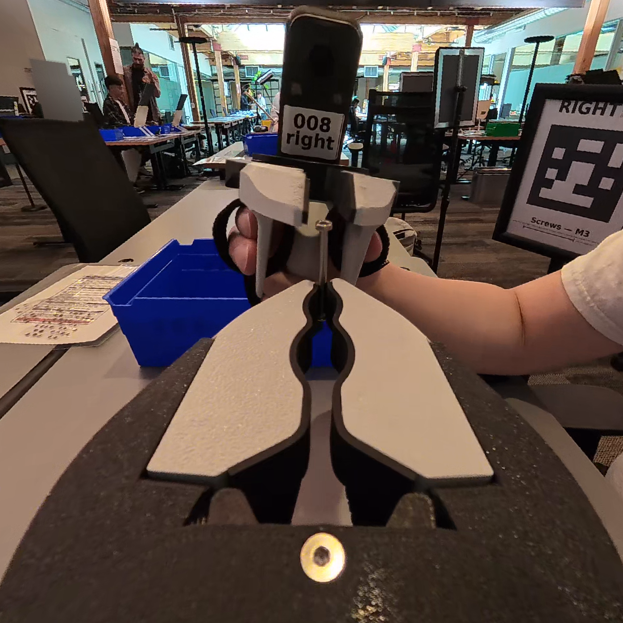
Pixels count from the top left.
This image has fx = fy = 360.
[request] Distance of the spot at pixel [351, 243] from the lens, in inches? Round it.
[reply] 6 inches
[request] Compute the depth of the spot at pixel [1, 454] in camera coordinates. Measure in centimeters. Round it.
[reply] 35 centimeters
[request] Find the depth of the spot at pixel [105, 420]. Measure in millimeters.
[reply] 384 millimeters
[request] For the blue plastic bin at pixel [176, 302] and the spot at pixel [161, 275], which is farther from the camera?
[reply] The spot at pixel [161, 275]
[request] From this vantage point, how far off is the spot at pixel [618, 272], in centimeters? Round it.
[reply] 30 centimeters
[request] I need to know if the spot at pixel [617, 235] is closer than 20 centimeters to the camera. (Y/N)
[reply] N
